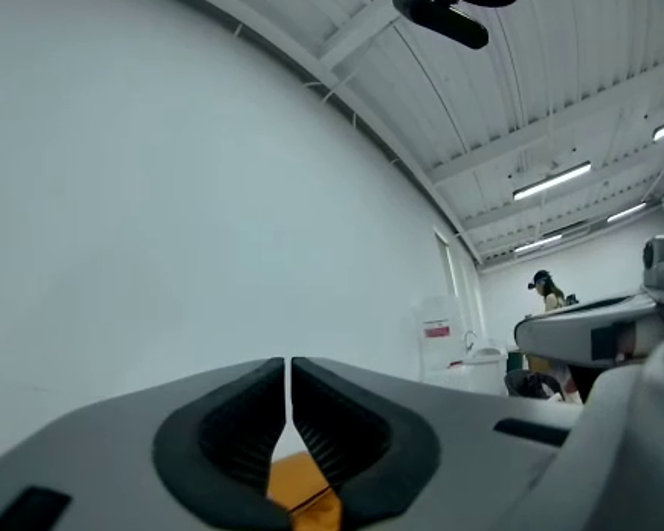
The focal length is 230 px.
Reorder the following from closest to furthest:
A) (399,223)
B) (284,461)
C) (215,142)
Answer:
(284,461), (215,142), (399,223)

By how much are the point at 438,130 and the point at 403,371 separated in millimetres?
2087

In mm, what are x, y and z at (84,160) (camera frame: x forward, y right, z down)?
(326, -588, -252)

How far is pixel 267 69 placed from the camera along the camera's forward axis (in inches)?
40.69

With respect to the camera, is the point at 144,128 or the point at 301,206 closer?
the point at 144,128

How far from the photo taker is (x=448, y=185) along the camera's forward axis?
9.237 ft

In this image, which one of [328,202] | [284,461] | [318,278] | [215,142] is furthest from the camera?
[328,202]

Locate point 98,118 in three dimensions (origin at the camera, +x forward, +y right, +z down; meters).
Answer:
(0.352, -0.619, -0.404)

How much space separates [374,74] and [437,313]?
1.708 meters

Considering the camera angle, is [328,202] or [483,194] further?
[483,194]

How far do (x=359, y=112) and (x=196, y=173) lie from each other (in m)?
1.436

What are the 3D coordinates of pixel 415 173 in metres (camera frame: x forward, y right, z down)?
(2.272, 0.891, -0.935)

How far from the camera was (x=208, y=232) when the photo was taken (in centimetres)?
57.5

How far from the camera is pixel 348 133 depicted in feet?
5.146

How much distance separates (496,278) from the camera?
200.23 inches

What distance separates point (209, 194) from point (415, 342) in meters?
1.434

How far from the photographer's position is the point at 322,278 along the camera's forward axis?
2.979 ft

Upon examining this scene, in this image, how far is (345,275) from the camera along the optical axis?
1033mm

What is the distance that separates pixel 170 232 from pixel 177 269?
0.328 ft

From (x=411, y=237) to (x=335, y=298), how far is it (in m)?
1.235

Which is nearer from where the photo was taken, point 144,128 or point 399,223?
point 144,128

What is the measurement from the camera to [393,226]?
5.392 feet

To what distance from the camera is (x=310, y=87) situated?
135.1 cm
